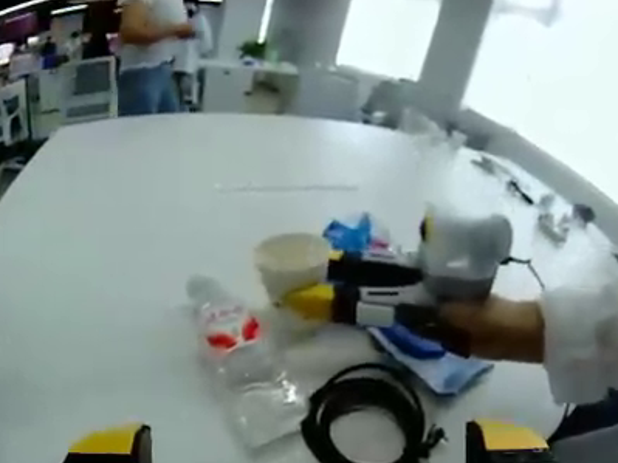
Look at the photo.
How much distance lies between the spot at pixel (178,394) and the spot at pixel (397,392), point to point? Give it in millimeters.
Approx. 199 millimeters
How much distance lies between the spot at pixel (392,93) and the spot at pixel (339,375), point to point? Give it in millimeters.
Approx. 2610 millimeters
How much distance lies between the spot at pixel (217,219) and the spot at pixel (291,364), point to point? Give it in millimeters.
Approx. 269 millimeters
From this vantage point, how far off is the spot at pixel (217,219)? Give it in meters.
Approx. 0.485 meters
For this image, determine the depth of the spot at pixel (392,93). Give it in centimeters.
Approx. 246.2 centimeters
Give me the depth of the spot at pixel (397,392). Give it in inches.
Approx. 10.7 inches
